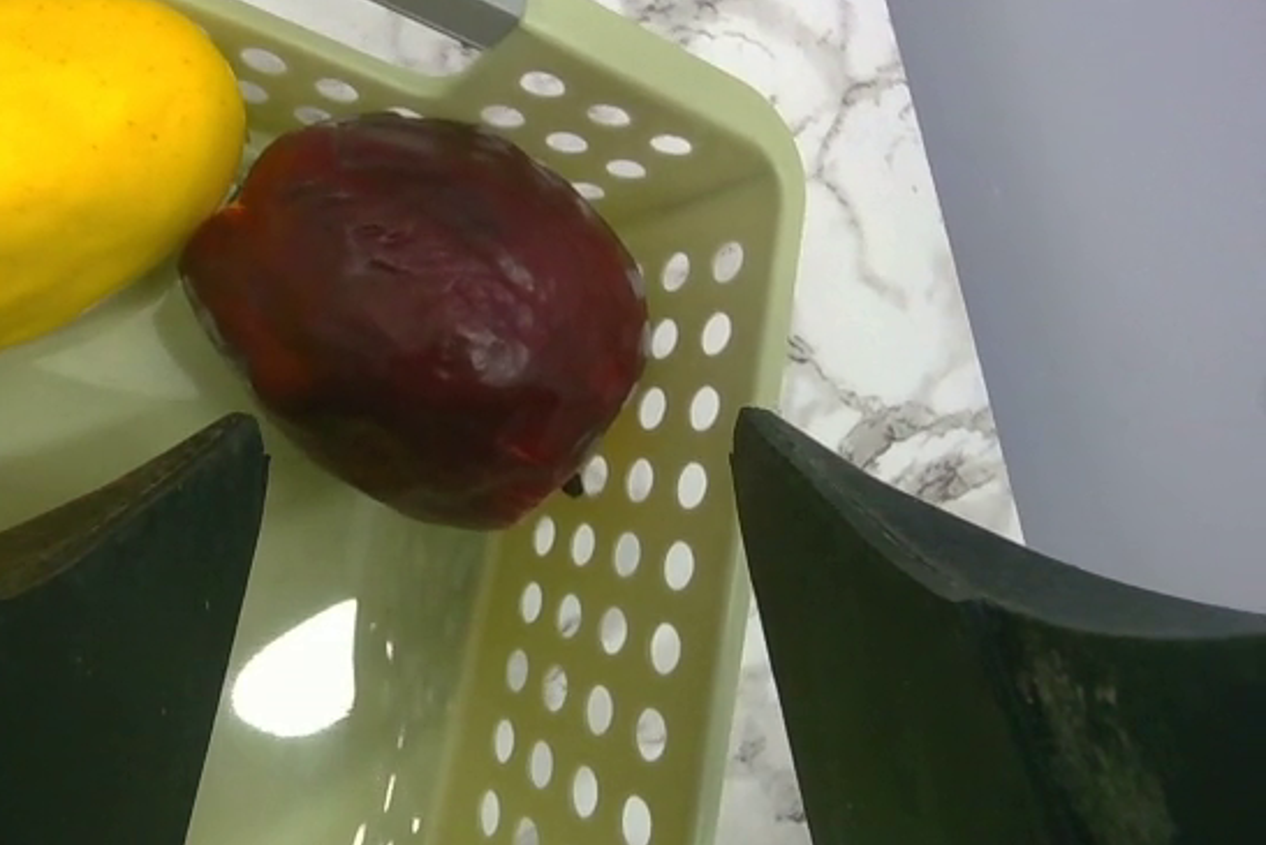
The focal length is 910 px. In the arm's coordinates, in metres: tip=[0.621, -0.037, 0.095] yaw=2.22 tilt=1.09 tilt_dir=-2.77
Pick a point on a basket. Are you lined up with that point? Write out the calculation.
Basket: pixel (450, 695)
Spot straight below the gripper: (494, 433)
Gap right in the image ~ 0.022 m, after correcting for the viewing angle (in raw pixels, the point is left of the landing spot)
Gap up in the image ~ -0.060 m
Image right, in the arm's axes = (cos(yaw), sin(yaw)) = (cos(2.22), sin(2.22)) = (-0.605, 0.797)
Image up, in the arm's axes = (-sin(yaw), cos(yaw)) = (-0.797, -0.605)
Move = gap right * image right + gap up * image up = 0.022 * (-0.605, 0.797) + (-0.060) * (-0.797, -0.605) = (0.035, 0.054) m
Goal = tip + move = (0.621, -0.037) + (0.035, 0.054) = (0.656, 0.017) m
Distance to move = sqrt(0.035**2 + 0.054**2) = 0.064 m
Lined up (within 0.02 m)? 0.064 >= 0.02, so no
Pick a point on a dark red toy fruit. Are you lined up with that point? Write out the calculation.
Dark red toy fruit: pixel (420, 297)
Spot straight below the gripper: (494, 433)
Gap right in the image ~ -0.016 m
Gap up in the image ~ 0.021 m
Image right, in the arm's axes = (cos(yaw), sin(yaw)) = (cos(2.22), sin(2.22)) = (-0.605, 0.797)
Image up, in the arm's axes = (-sin(yaw), cos(yaw)) = (-0.797, -0.605)
Move = gap right * image right + gap up * image up = -0.016 * (-0.605, 0.797) + 0.021 * (-0.797, -0.605) = (-0.007, -0.025) m
Goal = tip + move = (0.621, -0.037) + (-0.007, -0.025) = (0.614, -0.062) m
Distance to move = sqrt((-0.007)**2 + (-0.025)**2) = 0.026 m
Lined up (within 0.02 m)? 0.026 >= 0.02, so no
